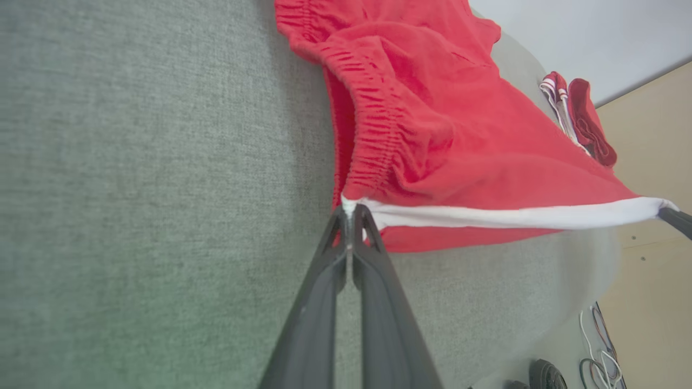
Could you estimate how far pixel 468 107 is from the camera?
228mm

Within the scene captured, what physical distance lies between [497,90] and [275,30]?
0.22 metres

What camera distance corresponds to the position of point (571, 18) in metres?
0.67

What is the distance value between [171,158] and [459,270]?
0.600 feet

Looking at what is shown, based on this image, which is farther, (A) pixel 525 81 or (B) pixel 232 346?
(A) pixel 525 81

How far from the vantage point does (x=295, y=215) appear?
0.13m

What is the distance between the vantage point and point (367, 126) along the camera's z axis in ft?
0.38

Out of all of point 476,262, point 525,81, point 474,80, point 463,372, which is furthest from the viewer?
point 525,81

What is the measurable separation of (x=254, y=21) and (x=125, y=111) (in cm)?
8.5

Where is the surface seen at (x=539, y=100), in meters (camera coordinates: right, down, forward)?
(0.294, -0.162, 0.394)

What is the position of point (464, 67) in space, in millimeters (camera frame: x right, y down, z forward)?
(104, -123, 230)

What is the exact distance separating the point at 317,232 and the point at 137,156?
3.15 inches

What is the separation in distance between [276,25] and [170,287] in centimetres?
14.6

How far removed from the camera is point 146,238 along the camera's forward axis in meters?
0.09

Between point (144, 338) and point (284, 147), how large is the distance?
95 millimetres

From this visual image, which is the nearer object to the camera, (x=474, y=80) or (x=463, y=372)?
(x=463, y=372)

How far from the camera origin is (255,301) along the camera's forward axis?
0.358 feet

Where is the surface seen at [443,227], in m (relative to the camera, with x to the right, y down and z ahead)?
(0.055, 0.012, 0.152)

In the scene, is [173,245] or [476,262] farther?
[476,262]

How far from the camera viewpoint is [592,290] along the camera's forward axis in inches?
13.00

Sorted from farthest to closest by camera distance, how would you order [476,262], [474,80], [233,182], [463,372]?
[474,80] > [476,262] > [463,372] > [233,182]

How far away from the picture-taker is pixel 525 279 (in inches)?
9.21

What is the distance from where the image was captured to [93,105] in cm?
9.2
